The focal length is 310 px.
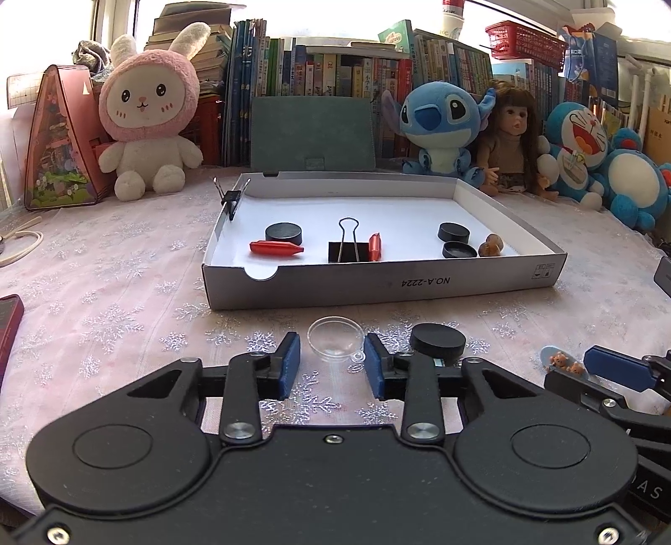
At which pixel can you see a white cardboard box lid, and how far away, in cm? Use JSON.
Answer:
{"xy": [377, 284], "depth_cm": 20.5}

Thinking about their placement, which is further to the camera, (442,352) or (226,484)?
(442,352)

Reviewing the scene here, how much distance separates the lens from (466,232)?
30.4 centimetres

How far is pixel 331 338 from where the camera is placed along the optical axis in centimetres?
18.4

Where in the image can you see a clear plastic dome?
(334,343)

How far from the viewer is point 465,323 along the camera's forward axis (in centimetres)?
19.9

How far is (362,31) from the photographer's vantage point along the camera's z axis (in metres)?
0.672

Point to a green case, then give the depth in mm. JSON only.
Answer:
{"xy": [312, 132], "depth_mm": 508}

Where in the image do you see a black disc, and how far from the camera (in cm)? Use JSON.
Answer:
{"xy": [438, 341], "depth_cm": 16.5}

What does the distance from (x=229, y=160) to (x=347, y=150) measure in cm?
22.4

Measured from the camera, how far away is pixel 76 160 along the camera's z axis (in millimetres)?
351

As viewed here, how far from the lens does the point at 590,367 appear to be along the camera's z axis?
0.463ft

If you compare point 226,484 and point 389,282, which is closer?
point 226,484

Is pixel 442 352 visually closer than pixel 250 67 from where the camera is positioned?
Yes

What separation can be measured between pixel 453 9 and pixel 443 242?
677 millimetres

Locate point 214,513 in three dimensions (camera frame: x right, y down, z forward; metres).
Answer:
(-0.019, 0.041, 0.036)

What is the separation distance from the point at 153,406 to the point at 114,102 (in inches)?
18.43

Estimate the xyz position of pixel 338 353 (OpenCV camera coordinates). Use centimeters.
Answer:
(0.3, 5.1, 17.4)

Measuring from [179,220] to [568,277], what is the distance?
0.430 metres

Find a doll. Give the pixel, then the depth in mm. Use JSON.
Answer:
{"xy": [513, 138], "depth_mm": 498}

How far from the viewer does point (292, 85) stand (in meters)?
0.524

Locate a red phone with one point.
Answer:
[8,323]

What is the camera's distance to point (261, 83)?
498 mm
